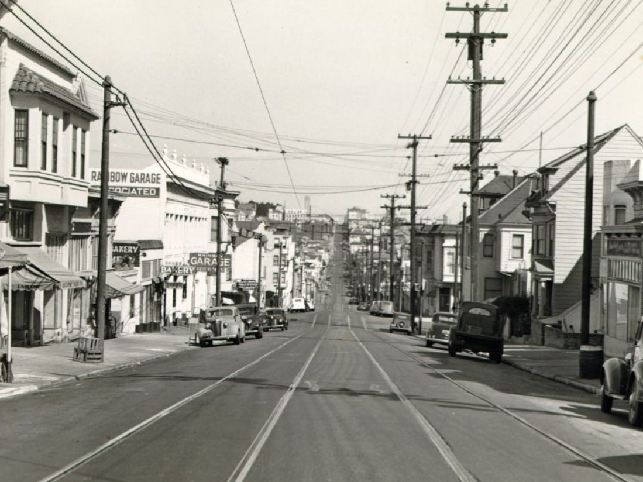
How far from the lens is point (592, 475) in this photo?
10.4m

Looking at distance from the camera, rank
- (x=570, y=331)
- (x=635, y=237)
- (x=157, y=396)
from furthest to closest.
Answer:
(x=570, y=331), (x=635, y=237), (x=157, y=396)

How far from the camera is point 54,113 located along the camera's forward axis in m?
30.8

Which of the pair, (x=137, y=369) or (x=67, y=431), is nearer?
(x=67, y=431)

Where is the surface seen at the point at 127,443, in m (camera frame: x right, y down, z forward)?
(-2.63, 2.75, 11.87)

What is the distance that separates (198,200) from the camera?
64454 millimetres

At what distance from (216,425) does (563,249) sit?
4076cm

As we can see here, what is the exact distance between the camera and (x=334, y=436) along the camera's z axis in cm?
1264

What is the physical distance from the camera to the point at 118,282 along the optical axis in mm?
39946

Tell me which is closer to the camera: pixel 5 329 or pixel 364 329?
pixel 5 329

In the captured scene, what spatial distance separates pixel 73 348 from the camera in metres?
31.5

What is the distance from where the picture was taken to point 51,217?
32308 millimetres

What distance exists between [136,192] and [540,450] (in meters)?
43.7

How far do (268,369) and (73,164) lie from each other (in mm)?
12863

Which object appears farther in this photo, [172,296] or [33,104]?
[172,296]

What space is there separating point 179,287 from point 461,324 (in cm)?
2947

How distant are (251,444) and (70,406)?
17.8 feet

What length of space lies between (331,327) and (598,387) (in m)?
41.9

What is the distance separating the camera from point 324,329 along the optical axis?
61369mm

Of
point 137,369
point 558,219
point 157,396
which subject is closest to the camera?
point 157,396

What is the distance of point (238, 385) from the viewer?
20339mm

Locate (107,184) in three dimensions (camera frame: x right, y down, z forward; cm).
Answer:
(-668, -176, 2736)

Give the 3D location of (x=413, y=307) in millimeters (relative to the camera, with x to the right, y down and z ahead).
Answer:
(6920, 4969, 64810)
